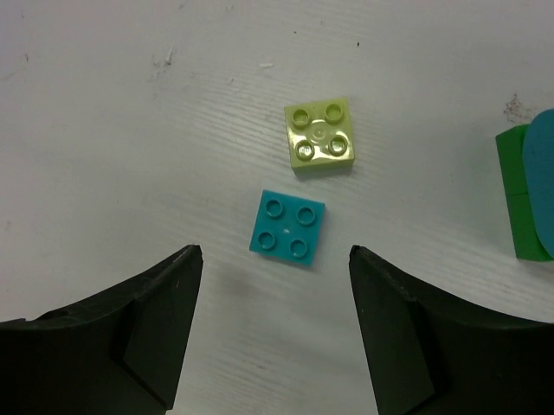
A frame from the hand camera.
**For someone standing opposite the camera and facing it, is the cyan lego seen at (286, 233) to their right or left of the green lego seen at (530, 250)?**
Right

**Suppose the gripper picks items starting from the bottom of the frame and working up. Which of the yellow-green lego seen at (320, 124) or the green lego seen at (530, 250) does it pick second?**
The yellow-green lego

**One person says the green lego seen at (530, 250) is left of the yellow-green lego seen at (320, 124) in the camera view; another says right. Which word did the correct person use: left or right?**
Right

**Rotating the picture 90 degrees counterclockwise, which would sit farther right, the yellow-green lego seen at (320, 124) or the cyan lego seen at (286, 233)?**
The cyan lego

